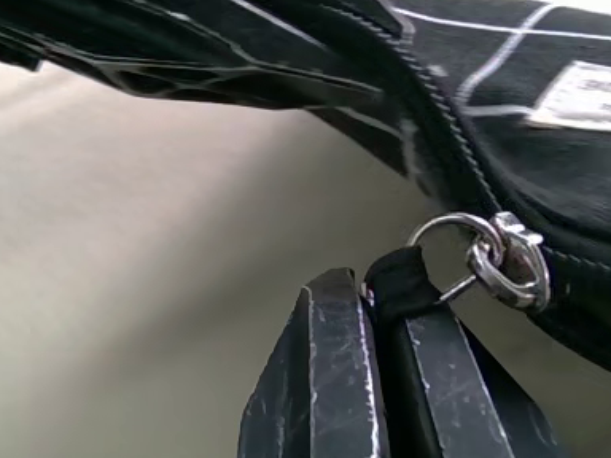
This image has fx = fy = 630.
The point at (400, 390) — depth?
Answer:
about 0.069 metres
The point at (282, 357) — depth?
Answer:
about 0.072 metres
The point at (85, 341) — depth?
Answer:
about 0.167 metres
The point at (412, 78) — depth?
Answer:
about 0.088 metres
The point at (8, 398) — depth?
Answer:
about 0.163 metres
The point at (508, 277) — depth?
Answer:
about 0.083 metres
